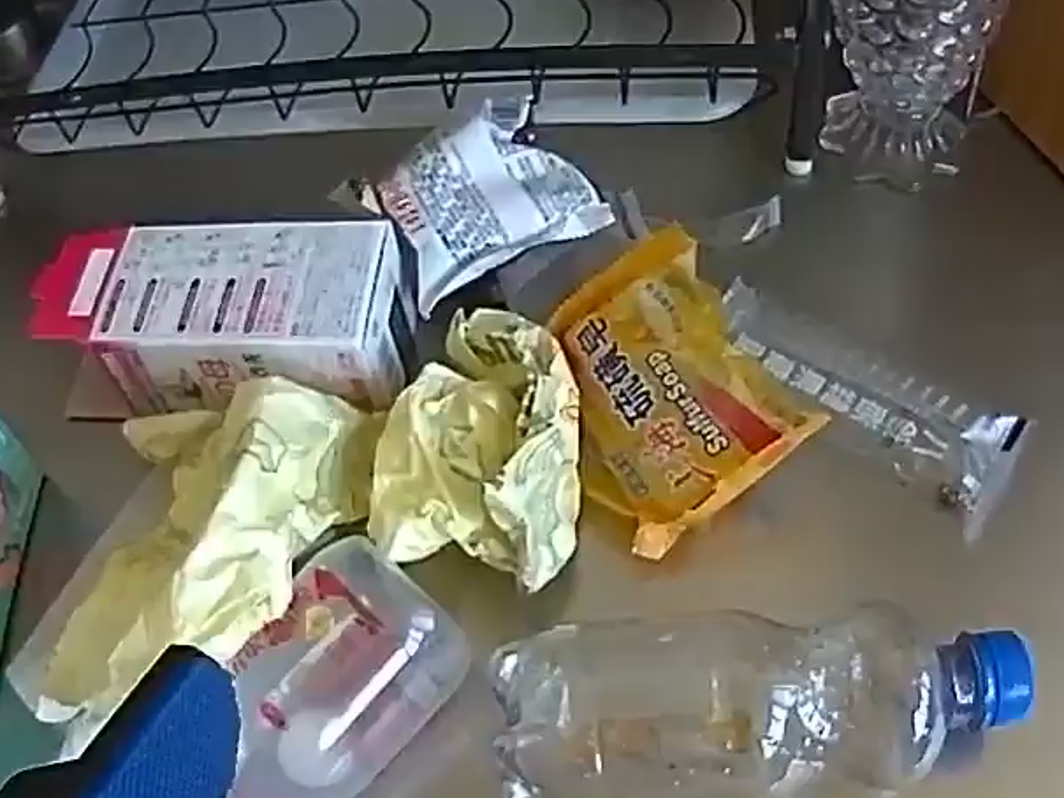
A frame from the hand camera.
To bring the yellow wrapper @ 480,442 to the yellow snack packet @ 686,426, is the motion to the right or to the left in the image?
Right.
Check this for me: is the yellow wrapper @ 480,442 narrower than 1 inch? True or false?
False.
